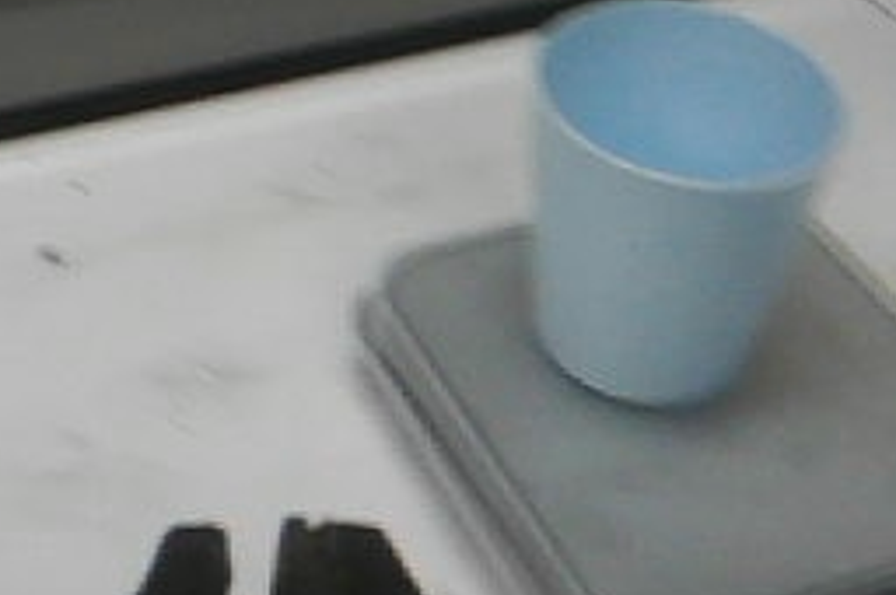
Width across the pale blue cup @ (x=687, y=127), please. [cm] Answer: 6.3 cm
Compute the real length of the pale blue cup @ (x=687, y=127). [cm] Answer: 10.3 cm
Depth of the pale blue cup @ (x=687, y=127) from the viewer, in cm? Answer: 45.1 cm
